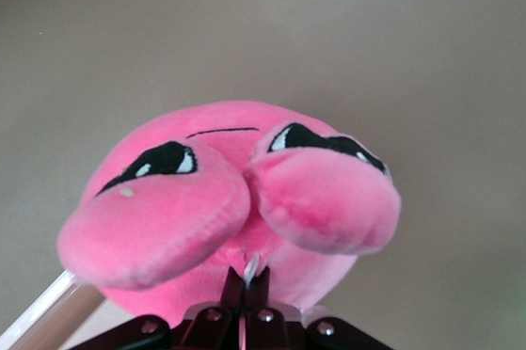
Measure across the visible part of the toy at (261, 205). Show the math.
Physical span ≈ 12.8 cm
Opposite edges: (62, 228), (395, 190)
Span in pixels = √((395 − 62)² + (228 − 190)²) = 335 px
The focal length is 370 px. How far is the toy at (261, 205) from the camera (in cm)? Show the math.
Depth = focal length × physical span / span in pixels = 370 × 12.8 / 335 = 14.1 cm
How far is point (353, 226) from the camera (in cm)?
13.3
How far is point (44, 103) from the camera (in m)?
0.46
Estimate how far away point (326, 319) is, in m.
0.11
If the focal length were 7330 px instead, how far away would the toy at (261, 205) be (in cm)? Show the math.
Depth = focal length × physical span / span in pixels = 7330 × 12.8 / 335 = 280.1 cm
